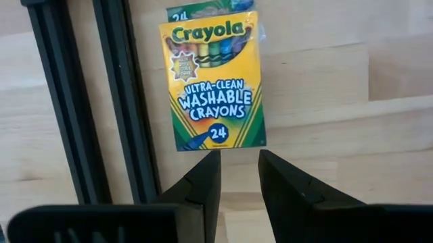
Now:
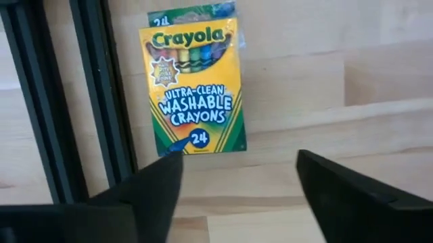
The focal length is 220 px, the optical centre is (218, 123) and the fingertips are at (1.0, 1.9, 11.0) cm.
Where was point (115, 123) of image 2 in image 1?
[135, 118]
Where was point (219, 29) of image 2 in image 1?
[239, 22]
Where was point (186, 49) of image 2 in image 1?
[205, 44]
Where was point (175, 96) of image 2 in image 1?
[194, 90]
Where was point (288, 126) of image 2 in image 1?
[309, 121]
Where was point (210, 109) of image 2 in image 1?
[230, 104]
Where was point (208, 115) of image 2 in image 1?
[228, 109]
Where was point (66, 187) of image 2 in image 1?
[89, 181]
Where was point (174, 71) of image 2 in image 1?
[194, 66]
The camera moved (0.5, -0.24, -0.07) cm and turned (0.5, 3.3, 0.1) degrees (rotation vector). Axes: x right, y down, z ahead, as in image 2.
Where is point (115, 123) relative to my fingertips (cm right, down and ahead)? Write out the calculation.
In image 1: (135, 118)
Lens distortion: small
Without the rotation = (135, 118) rotated by (-0.5, -3.3, -0.1) degrees = (120, 120)
Parallax in x = 120 - 115 = 5 px, too small to triangulate
Depth by eye ≈ 18.7 cm
Right of the camera = (x - centre x) × depth / focal length = (115 - 218) × 18.7 / 220 = -8.8 cm
Down from the camera = (y - centre y) × depth / focal length = (123 - 123) × 18.7 / 220 = 0.0 cm
From the fingertips = (right, down, depth) - fingertips = (-8.8, 0.0, 18.7) - (1.0, 1.9, 11.0) = (-9.8, -1.9, 7.7) cm
Between the fingers? no
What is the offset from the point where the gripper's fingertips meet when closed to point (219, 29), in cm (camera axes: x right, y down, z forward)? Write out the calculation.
In image 1: (239, 22)
Lens distortion: small
Without the rotation = (239, 22) rotated by (-0.5, -3.3, -0.1) degrees = (226, 25)
Parallax in x = 226 - 219 = 7 px, too small to triangulate
Depth by eye ≈ 15.6 cm
Right of the camera = (x - centre x) × depth / focal length = (219 - 218) × 15.6 / 220 = 0.1 cm
Down from the camera = (y - centre y) × depth / focal length = (29 - 123) × 15.6 / 220 = -6.7 cm
From the fingertips = (right, down, depth) - fingertips = (0.1, -6.7, 15.6) - (1.0, 1.9, 11.0) = (-0.9, -8.6, 4.6) cm
Between the fingers? no
